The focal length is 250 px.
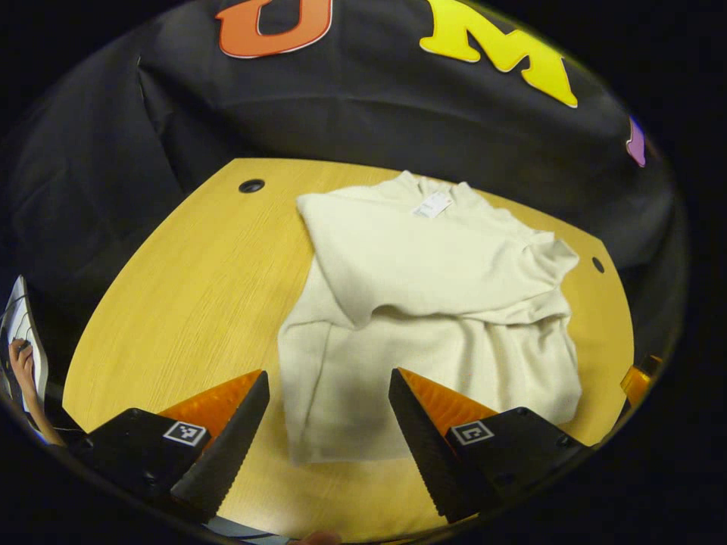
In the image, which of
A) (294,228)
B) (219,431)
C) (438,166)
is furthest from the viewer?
(438,166)

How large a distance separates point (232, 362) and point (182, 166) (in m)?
0.72

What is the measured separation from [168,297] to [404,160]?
48.9 centimetres

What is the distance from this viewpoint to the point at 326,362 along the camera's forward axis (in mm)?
215

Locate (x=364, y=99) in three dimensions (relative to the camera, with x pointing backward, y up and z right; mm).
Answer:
(-336, 358, 16)

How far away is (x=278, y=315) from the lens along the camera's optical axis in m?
0.24

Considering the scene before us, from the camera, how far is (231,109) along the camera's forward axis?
36.6 centimetres

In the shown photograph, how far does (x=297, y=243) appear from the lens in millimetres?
309

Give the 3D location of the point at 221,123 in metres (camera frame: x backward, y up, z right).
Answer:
(-0.404, 0.418, -0.326)

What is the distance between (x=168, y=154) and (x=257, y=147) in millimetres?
344

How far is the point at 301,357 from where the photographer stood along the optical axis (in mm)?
212

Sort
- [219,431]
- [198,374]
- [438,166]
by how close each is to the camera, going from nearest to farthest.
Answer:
[219,431] < [198,374] < [438,166]

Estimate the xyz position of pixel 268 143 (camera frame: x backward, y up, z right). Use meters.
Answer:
(-0.453, 0.341, -0.207)

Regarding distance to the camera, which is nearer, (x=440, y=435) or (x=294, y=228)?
(x=440, y=435)

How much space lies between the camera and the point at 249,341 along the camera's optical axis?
0.727 ft

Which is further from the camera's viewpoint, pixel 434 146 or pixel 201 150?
pixel 201 150

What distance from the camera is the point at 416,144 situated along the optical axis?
1.309ft

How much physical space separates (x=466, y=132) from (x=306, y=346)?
1.534 ft

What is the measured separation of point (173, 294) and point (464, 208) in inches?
17.89

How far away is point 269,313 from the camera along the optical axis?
244mm

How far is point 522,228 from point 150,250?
2.059 feet

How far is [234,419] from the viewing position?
0.07 meters

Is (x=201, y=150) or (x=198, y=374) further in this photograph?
(x=201, y=150)
